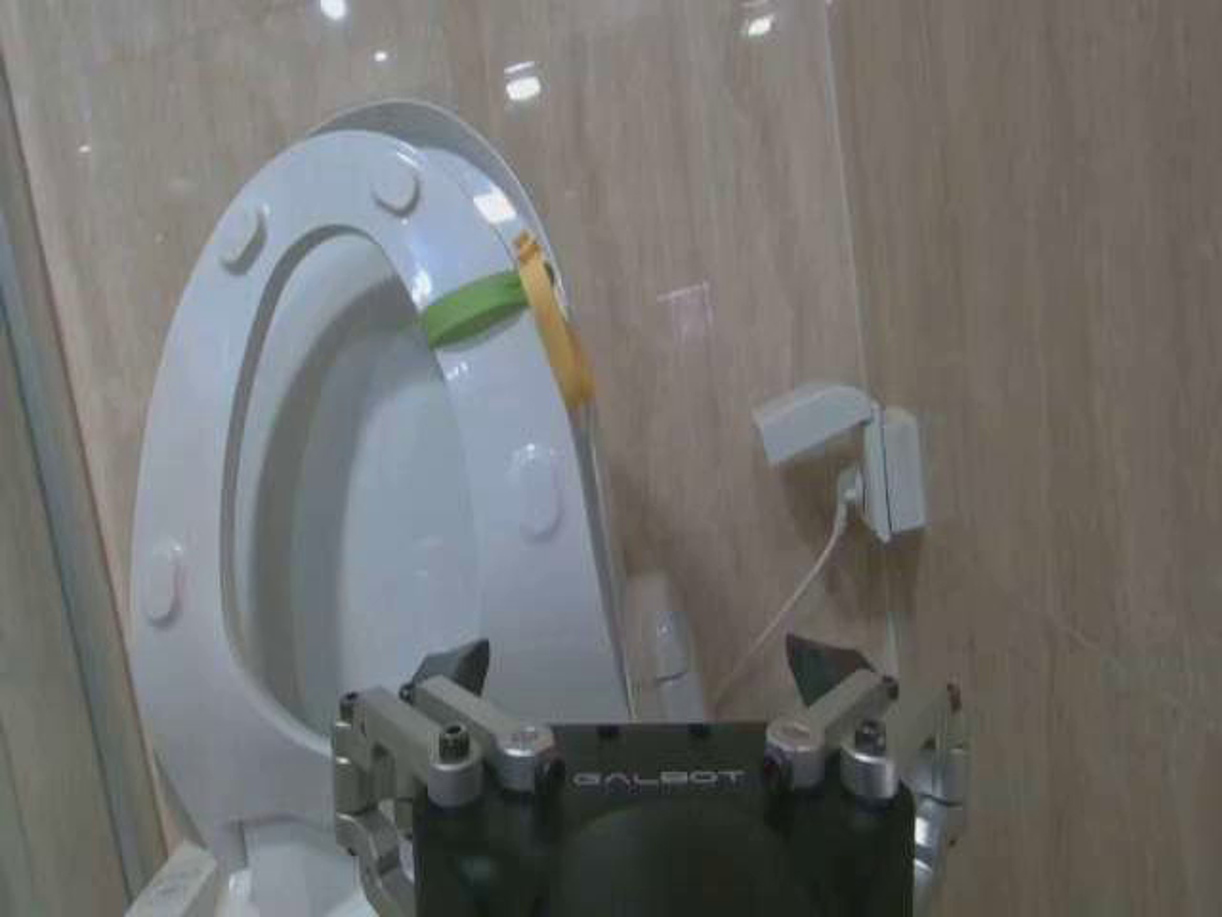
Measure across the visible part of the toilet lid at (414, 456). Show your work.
Actual span ≈ 34.4 cm
Edge pixels: (137, 504), (572, 430)
Span in the image = √((572 − 137)² + (504 − 430)²) = 441 px
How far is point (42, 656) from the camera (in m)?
0.85
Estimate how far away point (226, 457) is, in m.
0.48
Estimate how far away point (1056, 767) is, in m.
0.46
